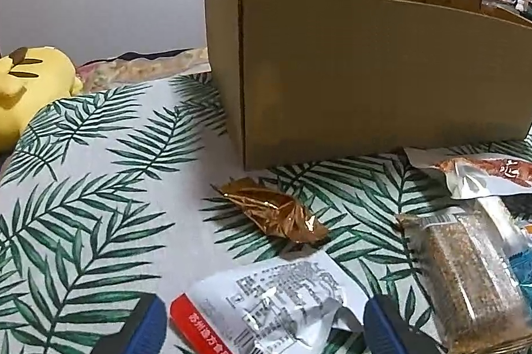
Of the yellow plush toy and the brown foil packet at (277, 213), the one in front from the camera's view is the brown foil packet.
Side to side, the width of the brown foil packet at (277, 213) is about 1 in.
Seen from the camera, the leaf-print bedspread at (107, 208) lies at a depth of 9 in.
From where the picture was taken, the cardboard box is about 8 in away.
